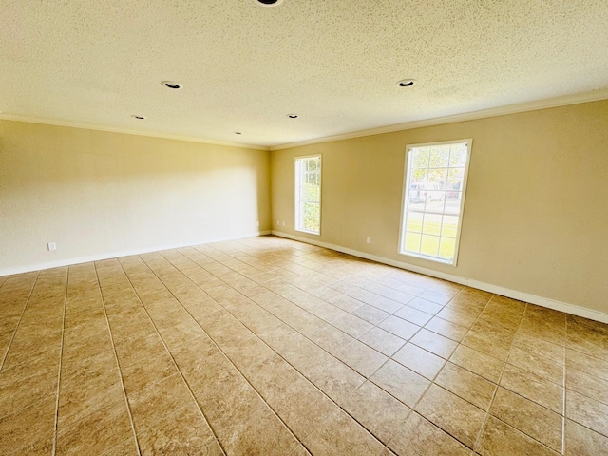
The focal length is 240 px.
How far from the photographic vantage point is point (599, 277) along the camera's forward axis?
106 inches

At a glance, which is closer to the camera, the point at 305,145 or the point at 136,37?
the point at 136,37

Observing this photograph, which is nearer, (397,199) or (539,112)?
(539,112)

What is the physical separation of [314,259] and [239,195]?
2.90 m

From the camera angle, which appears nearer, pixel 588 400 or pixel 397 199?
pixel 588 400

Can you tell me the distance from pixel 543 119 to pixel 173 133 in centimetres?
593

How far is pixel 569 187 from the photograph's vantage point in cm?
278

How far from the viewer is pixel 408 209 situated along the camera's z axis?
167 inches

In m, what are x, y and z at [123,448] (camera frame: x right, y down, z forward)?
(-1.01, 1.23, 1.36)

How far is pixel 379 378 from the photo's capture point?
189cm

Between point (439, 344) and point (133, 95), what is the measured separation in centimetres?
421

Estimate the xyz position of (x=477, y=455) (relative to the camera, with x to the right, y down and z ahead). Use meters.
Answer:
(0.95, 1.25, 1.34)

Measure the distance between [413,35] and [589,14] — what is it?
0.96m

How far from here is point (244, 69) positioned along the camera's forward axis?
2.17 meters

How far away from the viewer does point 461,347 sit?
2260 millimetres

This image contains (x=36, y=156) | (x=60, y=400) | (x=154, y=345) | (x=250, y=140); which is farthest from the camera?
(x=250, y=140)

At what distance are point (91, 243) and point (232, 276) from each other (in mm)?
2875

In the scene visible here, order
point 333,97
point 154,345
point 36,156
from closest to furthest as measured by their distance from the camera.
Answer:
point 154,345 < point 333,97 < point 36,156

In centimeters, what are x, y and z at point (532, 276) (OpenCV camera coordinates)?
(290, 62, 310)

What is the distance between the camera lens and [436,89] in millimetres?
2594

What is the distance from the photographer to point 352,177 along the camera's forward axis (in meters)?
4.95

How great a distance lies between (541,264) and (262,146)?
6007 mm

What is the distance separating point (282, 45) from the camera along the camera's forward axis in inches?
70.6
